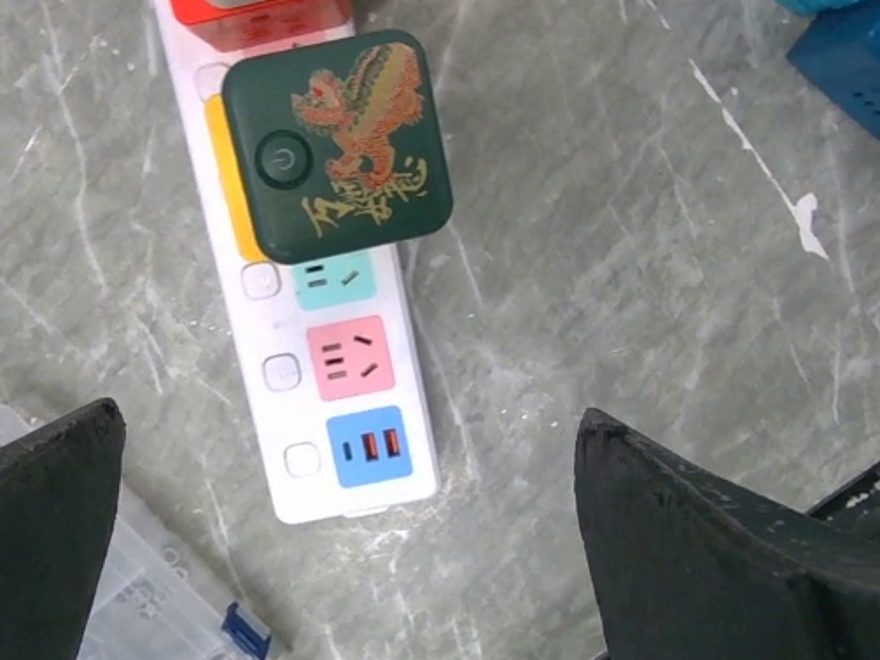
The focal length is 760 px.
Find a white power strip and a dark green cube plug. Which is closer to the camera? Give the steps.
White power strip: at (342, 443), depth ≈ 34.3 cm
Dark green cube plug: at (333, 114), depth ≈ 20.3 cm
Compare the depths: 20.3 < 34.3
Closer: dark green cube plug
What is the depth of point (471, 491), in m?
0.379
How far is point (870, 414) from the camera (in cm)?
37.0
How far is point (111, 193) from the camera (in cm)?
35.2
